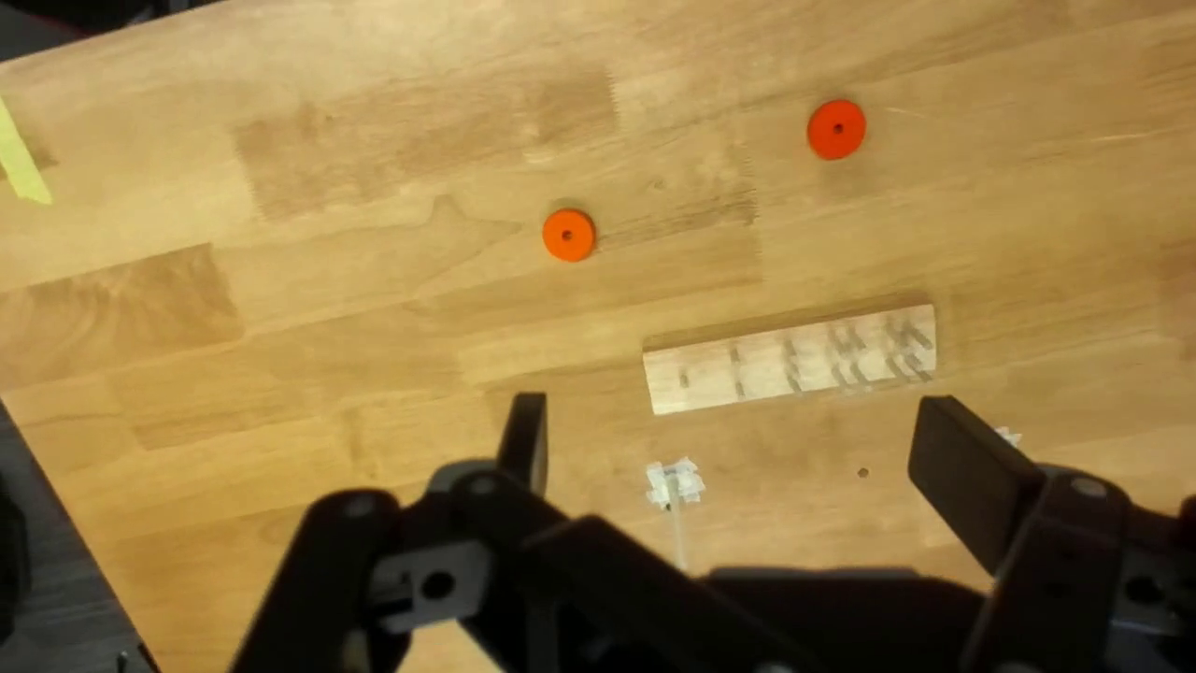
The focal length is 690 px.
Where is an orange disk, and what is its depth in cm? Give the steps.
Position in the image: (836, 127)
Edges: (807, 129), (865, 129)
Size in pixels = 865 - 807 = 58 px
True size ≈ 3.8 cm
Depth = focal length * true size / size in pixels = 690 * 3.8 / 58 = 45.2 cm
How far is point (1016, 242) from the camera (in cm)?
49.0
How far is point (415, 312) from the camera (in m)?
0.526
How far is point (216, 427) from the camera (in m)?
0.568
